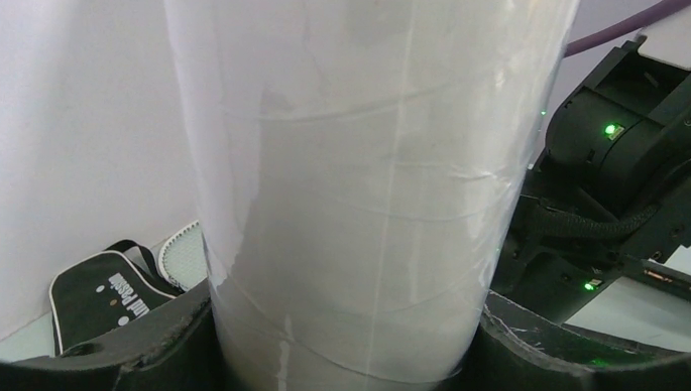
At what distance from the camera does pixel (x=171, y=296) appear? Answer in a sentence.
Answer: The z-distance from the camera to pixel (x=171, y=296) is 534 millimetres.
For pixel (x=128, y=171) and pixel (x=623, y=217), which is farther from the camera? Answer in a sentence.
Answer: Looking at pixel (x=128, y=171) and pixel (x=623, y=217), the one further back is pixel (x=128, y=171).
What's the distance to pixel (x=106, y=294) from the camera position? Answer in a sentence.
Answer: From the lens, pixel (x=106, y=294) is about 539 millimetres away.
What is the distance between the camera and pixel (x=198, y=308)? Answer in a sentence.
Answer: Judging by eye, pixel (x=198, y=308) is 94 millimetres from the camera.
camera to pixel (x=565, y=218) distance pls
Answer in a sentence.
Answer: The camera sees pixel (x=565, y=218) at a depth of 201 millimetres.
